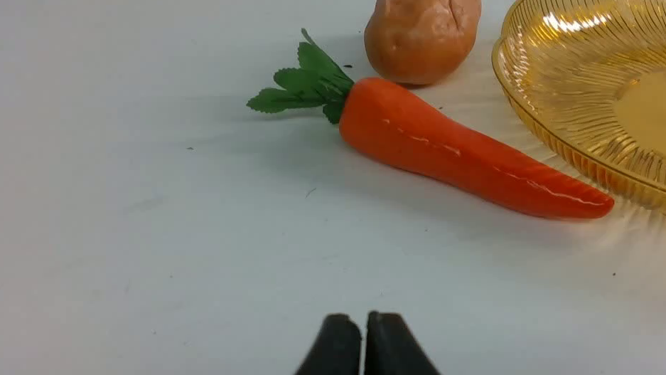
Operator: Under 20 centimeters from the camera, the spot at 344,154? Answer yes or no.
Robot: no
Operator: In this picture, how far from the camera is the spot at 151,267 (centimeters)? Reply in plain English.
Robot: In this image, the depth of the spot at 151,267 is roughly 29.5 centimeters.
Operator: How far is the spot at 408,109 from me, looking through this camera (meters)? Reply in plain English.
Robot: The depth of the spot at 408,109 is 0.319 meters.
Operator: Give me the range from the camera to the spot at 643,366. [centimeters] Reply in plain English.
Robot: The estimated depth of the spot at 643,366 from the camera is 24.1 centimeters.
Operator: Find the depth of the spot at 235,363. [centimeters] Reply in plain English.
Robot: The camera sees the spot at 235,363 at a depth of 25.3 centimeters.
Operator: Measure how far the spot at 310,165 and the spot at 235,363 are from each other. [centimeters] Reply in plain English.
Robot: The distance separating the spot at 310,165 and the spot at 235,363 is roughly 12.5 centimeters.
